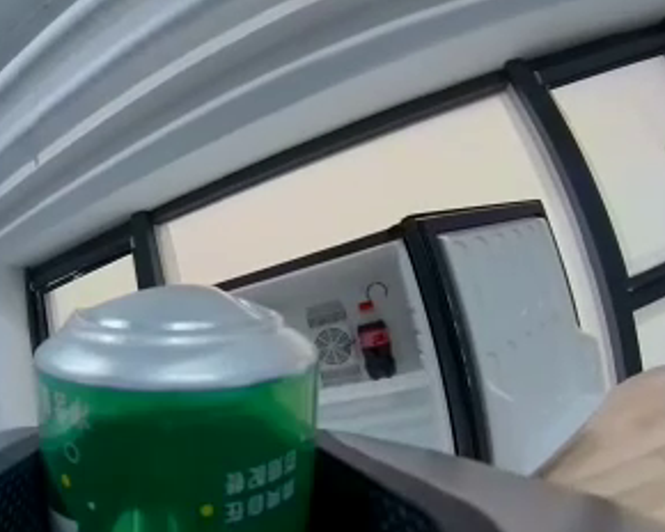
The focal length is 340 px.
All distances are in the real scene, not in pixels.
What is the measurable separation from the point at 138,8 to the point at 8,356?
1759 mm

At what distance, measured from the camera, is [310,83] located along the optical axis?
1.08m

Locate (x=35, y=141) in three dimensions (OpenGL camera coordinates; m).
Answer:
(-1.035, 0.484, -0.895)

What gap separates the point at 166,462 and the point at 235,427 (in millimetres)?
17

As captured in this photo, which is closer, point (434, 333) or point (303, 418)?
point (303, 418)

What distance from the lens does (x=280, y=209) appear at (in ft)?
4.55

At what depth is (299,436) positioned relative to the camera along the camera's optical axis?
0.280 feet

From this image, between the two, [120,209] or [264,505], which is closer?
[264,505]

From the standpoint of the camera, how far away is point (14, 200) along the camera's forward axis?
3.865ft

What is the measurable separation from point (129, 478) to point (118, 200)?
4.729 ft

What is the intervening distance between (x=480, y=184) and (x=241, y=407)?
4.535 feet

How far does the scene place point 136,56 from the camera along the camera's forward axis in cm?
82.2

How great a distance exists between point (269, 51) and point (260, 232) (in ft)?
2.25

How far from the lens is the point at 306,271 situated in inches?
24.16

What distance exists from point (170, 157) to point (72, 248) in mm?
887

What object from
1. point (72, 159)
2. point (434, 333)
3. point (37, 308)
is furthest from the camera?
point (37, 308)

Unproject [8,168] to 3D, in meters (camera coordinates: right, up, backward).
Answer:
(-1.242, 0.415, -0.930)

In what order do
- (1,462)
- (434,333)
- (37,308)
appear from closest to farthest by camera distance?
1. (1,462)
2. (434,333)
3. (37,308)

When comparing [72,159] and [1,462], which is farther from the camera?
[72,159]

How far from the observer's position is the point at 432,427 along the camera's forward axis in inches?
28.95

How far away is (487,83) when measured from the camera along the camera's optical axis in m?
1.29

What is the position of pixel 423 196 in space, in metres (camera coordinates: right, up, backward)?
(0.333, 0.248, -1.320)

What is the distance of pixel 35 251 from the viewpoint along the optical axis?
1.31 m
